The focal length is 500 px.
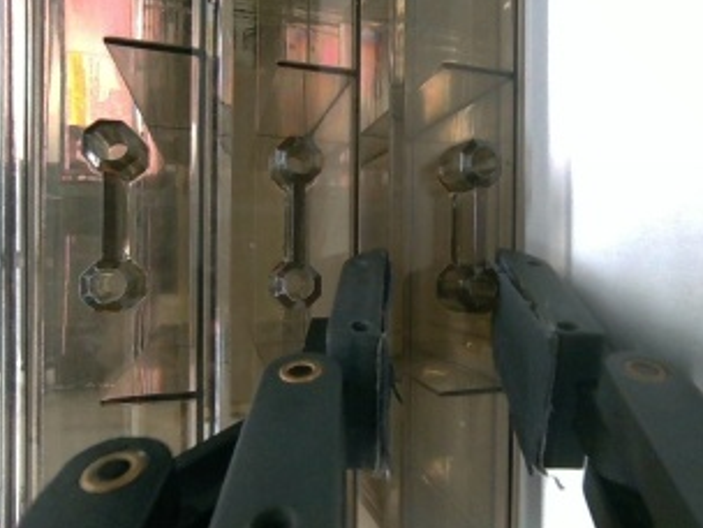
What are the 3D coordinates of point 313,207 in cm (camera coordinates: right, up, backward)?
(-0.7, 1.1, -9.4)

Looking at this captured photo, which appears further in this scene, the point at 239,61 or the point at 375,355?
the point at 239,61

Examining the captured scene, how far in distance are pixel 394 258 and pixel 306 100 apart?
3.4 centimetres

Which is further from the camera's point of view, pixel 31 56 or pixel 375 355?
pixel 31 56

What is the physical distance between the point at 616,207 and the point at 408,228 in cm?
3.9

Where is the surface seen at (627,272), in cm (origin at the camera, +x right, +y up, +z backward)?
(5.0, -0.1, -8.7)

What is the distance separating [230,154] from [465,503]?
0.267 feet

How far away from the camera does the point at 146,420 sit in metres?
0.092

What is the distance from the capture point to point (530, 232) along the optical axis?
10.1cm

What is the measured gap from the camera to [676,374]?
0.068 m

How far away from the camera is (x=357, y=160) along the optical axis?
3.85 inches

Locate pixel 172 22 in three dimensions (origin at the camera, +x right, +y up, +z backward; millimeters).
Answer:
(-31, 42, -90)

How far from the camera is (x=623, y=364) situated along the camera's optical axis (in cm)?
6.3

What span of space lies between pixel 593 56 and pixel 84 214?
103 millimetres

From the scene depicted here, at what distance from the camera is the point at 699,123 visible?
74 mm

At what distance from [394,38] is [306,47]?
17mm

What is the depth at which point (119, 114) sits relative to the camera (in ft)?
0.328

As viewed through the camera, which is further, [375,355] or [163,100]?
[163,100]

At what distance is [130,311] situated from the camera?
102mm

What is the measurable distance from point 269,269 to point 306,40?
0.044 meters

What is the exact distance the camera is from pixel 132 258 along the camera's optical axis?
0.333 feet
